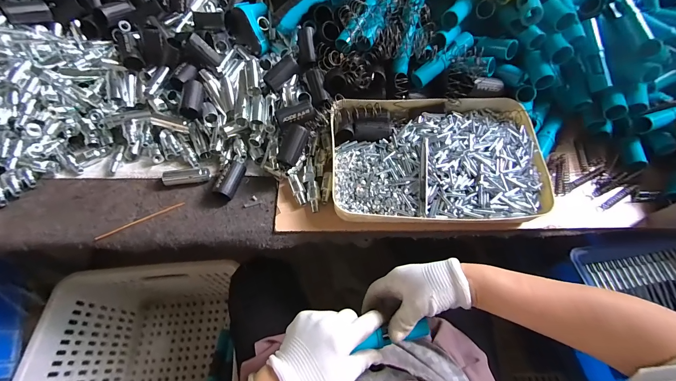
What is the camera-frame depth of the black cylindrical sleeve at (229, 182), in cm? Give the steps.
Opposite edges: (239, 160), (221, 196)
True span across the view ≈ 6.6 cm
Apparent span = √((239 - 221)² + (196 - 160)²) = 40 px
Focal length ≈ 290 px
Distance from the camera = focal length · true span / apparent span = 290 · 6.6 / 40 = 47.9 cm
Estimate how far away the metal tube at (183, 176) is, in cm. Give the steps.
Opposite edges: (161, 179), (210, 174)
True span across the view ≈ 8.2 cm
Apparent span = √((210 - 161)² + (179 - 174)²) = 49 px
Distance from the camera = focal length · true span / apparent span = 290 · 8.2 / 49 = 48.5 cm
